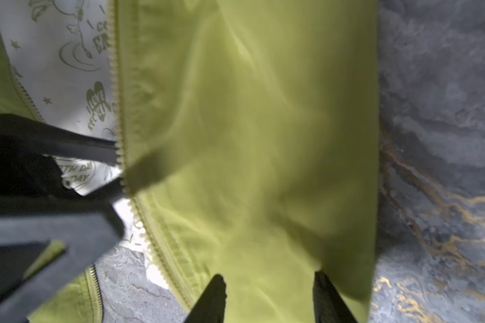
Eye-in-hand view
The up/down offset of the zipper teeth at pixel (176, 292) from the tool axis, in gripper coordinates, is 4.1 centimeters down.
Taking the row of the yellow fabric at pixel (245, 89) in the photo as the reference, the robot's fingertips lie below it.
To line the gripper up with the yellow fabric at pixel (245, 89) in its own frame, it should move 0.9 centimeters left and 6.8 centimeters up.
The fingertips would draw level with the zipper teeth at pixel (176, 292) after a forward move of 2.7 centimeters.
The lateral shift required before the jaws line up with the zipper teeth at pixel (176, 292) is 5.5 centimeters left.
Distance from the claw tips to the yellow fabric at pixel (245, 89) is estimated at 7.9 centimeters.
